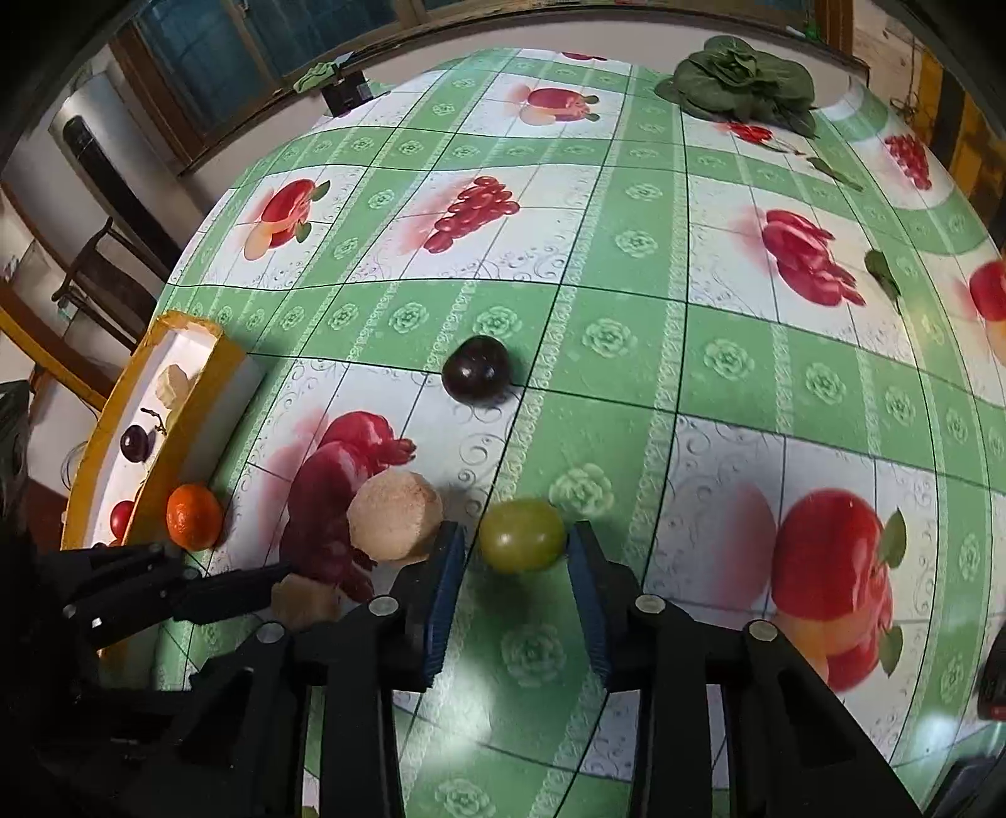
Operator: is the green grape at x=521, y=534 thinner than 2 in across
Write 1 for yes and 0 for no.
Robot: 1
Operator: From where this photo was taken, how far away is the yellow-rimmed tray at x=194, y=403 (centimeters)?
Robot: ~15.5 cm.
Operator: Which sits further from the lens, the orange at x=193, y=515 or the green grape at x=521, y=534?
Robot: The orange.
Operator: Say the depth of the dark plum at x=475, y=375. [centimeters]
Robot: ~14.3 cm.
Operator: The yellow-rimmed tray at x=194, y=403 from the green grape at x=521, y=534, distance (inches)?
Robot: ~7.3 in.
